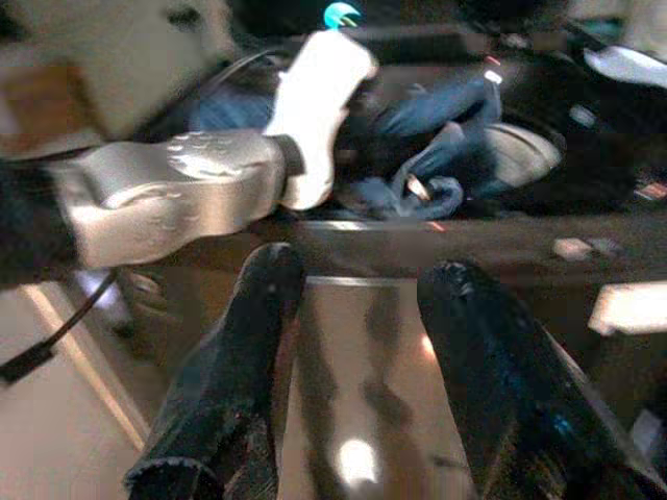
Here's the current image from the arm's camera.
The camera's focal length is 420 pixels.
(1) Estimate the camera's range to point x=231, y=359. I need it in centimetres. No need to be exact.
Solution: About 6 centimetres.
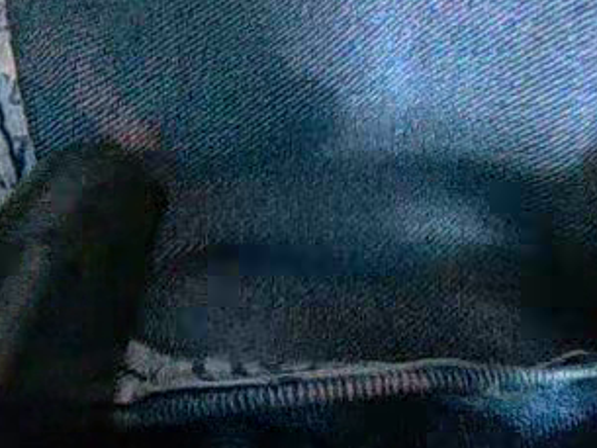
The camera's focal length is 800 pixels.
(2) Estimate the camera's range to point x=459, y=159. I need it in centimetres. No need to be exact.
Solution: About 10 centimetres.
